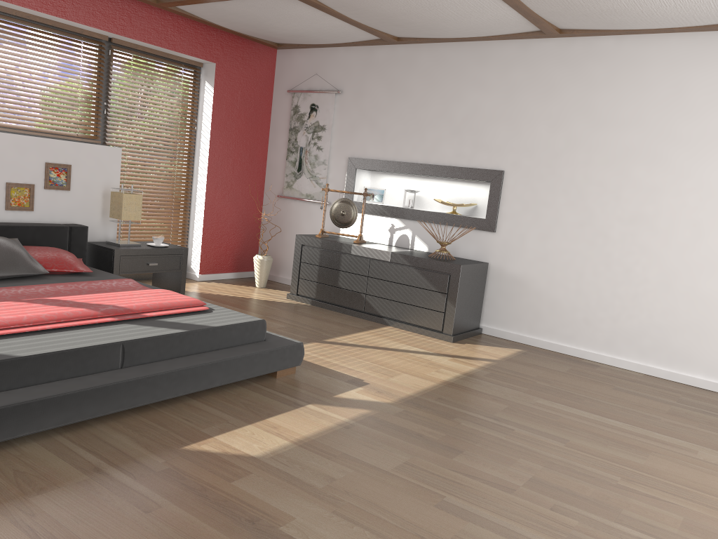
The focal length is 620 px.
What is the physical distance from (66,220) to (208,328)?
2360 millimetres

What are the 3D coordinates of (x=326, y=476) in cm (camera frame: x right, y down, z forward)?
(-13, 80, 241)

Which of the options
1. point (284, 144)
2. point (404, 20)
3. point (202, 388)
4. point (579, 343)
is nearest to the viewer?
point (202, 388)

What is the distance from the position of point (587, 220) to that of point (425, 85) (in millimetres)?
1867

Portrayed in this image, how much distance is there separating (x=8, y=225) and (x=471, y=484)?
143 inches

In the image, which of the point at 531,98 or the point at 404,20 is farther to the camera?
the point at 531,98

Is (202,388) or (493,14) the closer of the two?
(202,388)

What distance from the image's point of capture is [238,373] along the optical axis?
320 centimetres

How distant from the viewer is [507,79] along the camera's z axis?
5.06 m

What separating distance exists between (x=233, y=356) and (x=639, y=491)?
1965 mm

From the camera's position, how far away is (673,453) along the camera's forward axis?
3061 mm

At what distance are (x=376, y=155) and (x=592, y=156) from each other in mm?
1981

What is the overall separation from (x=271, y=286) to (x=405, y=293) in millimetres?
1793

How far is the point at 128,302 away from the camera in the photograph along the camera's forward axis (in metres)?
3.35

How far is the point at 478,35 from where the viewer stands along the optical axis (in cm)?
480

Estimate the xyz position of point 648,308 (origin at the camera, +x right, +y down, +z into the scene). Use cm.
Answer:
(210, 28, 451)

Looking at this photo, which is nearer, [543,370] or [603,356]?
[543,370]

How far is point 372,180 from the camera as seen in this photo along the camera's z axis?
6.18 meters

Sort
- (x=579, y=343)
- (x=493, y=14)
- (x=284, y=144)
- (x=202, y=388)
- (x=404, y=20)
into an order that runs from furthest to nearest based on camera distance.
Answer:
(x=284, y=144) → (x=579, y=343) → (x=404, y=20) → (x=493, y=14) → (x=202, y=388)

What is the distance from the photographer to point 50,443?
2419 mm

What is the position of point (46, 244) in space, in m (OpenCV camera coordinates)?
(-2.31, -0.18, 4.59)

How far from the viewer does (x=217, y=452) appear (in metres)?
2.50

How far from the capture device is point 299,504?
7.13ft
